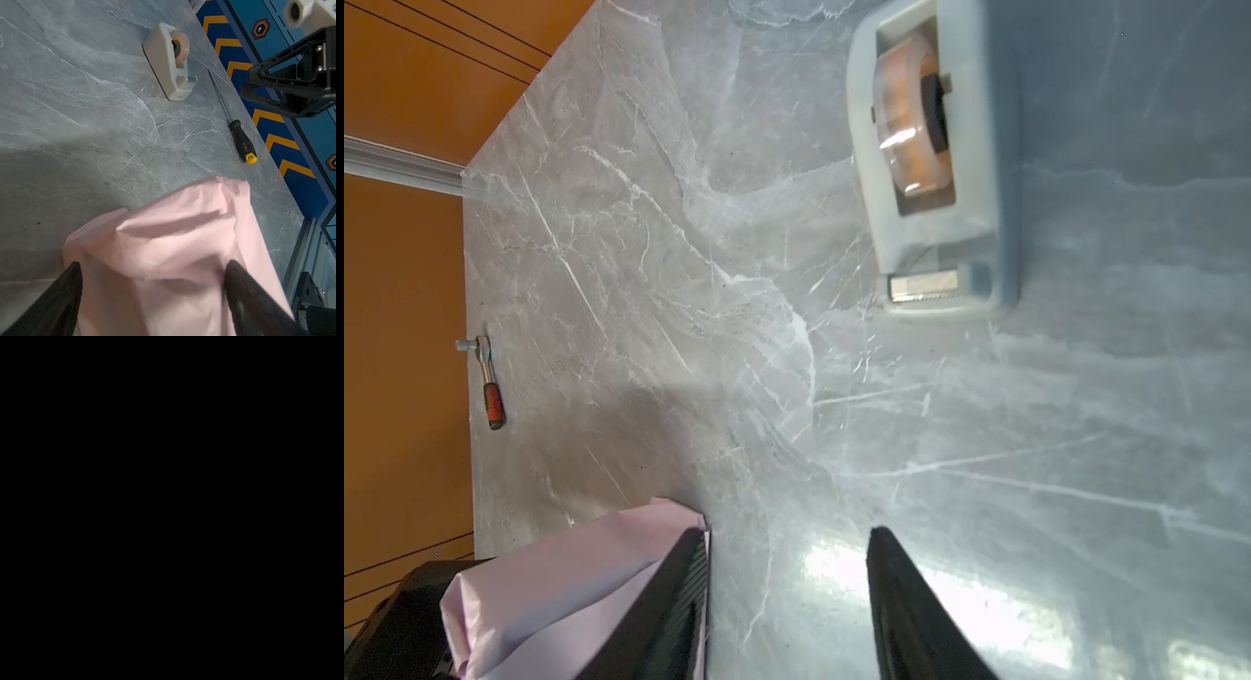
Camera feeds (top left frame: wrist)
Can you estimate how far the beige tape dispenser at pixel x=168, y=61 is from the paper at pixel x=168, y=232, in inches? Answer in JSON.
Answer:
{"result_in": 12.0}
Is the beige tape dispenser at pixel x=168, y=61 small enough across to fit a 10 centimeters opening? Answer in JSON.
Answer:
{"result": true}
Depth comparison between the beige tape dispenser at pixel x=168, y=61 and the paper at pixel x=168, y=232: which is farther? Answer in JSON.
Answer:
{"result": "beige tape dispenser"}
